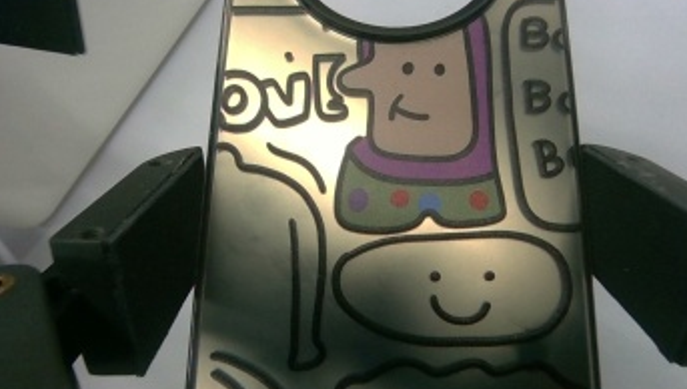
Check whether point [631, 143] lies at a greater depth than the white bin at [55, 97].

No

Check whether point [671, 153] lies at a greater depth than point [157, 293].

Yes

Check whether point [637, 207] lies at a greater depth than point [167, 357].

No

Give the depth of point [465, 25] relative to the camera.

It's about 0.085m away.

